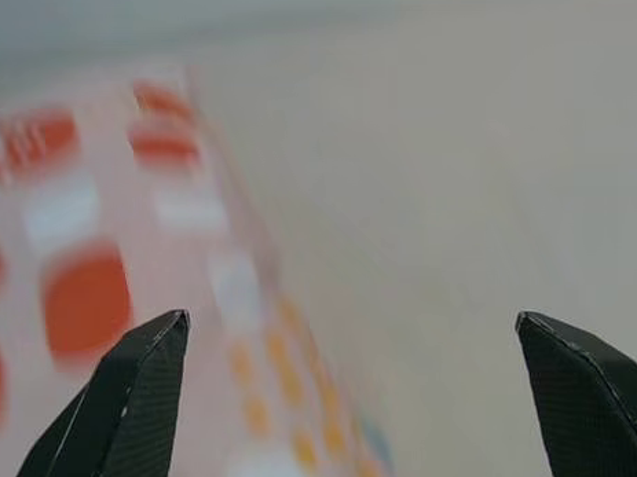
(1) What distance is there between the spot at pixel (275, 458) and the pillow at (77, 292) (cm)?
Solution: Approximately 12.7 cm
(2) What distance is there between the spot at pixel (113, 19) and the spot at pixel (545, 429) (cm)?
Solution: Approximately 90.9 cm
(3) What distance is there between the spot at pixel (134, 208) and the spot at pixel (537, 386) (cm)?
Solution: Approximately 25.7 cm
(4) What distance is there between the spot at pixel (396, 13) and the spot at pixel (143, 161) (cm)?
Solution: Approximately 65.5 cm
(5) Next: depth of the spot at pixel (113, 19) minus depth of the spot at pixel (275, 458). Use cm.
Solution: Approximately 62.8 cm
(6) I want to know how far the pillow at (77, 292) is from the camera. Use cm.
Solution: Approximately 27.0 cm
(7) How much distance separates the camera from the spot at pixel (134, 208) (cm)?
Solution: Approximately 31.4 cm
